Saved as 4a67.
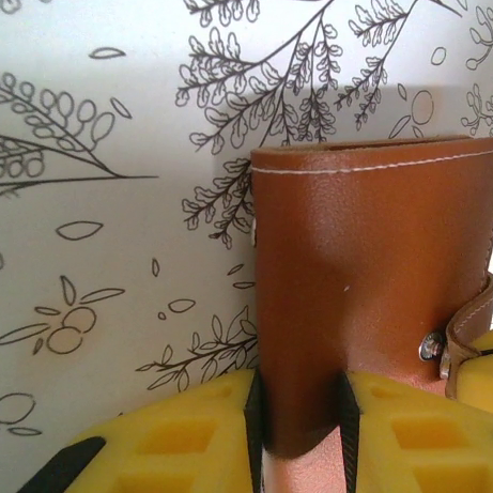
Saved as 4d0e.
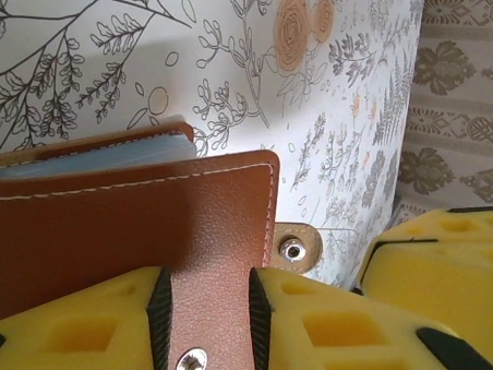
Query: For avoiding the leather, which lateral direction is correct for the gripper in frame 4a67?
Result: left
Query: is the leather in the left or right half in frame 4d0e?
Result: left
